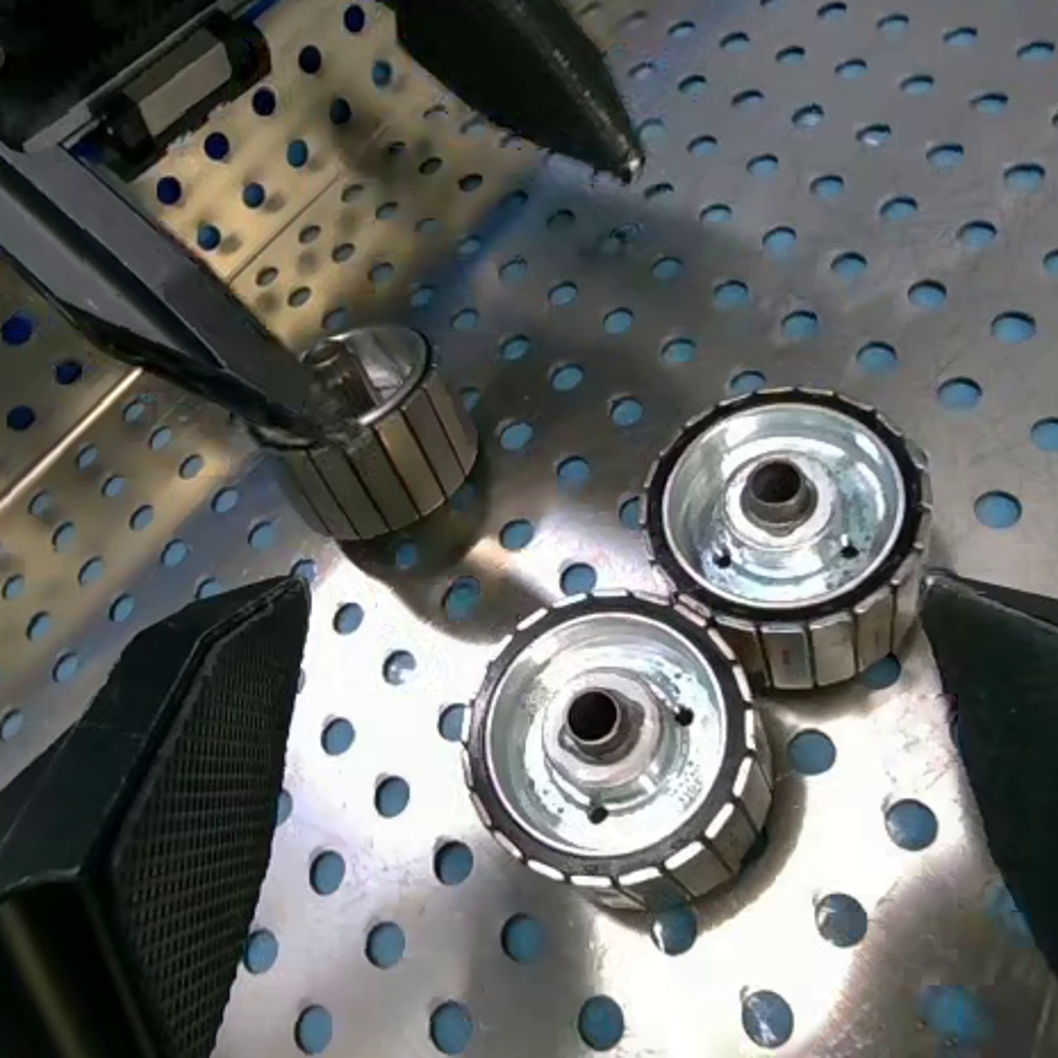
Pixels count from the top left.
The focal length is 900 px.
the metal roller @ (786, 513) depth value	12.1 centimetres
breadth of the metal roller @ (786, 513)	4.2 centimetres
